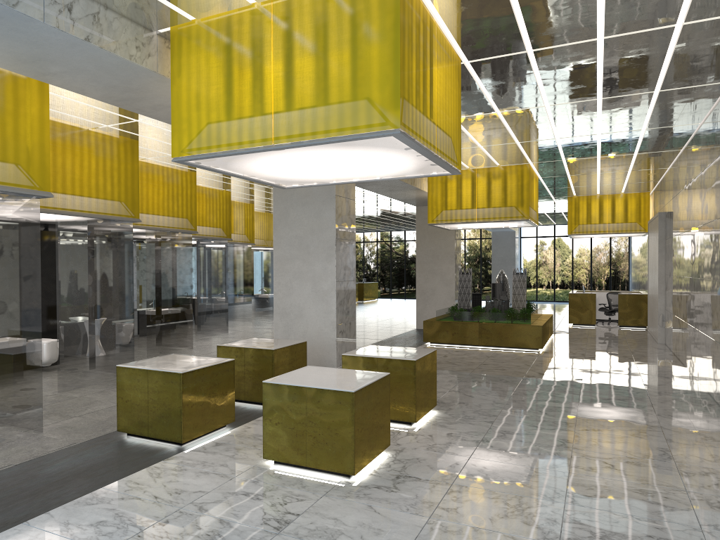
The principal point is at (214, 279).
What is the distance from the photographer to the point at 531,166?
19.4m

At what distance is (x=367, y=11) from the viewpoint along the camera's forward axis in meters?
6.63

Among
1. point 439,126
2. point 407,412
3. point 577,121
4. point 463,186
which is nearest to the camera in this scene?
point 439,126

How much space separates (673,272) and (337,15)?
17.6 metres

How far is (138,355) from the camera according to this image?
18.6 m

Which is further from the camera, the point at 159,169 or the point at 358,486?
the point at 159,169

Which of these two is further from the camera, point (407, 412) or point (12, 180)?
point (407, 412)

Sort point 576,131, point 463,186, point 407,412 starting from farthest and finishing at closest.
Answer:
1. point 463,186
2. point 576,131
3. point 407,412

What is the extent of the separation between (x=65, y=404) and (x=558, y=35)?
10346 millimetres

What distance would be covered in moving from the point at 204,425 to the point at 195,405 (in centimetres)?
42

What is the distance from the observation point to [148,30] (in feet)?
26.5

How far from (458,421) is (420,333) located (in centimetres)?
1461

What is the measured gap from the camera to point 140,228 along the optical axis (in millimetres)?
17557

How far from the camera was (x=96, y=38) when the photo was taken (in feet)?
23.8

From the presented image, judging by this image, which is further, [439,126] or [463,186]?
[463,186]

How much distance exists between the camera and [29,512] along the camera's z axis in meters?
6.60

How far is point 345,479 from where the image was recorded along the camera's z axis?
7575 mm

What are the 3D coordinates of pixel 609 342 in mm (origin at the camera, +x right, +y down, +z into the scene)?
(14083, 2241, 21366)

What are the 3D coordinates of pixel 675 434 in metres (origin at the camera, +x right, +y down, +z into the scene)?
(7.31, 2.47, 9.52)

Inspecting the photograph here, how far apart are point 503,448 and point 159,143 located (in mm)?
10477

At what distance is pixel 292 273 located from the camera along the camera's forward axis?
47.5 ft

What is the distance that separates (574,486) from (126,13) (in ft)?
26.3

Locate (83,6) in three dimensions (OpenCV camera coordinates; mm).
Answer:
(-1526, -3202, 7053)
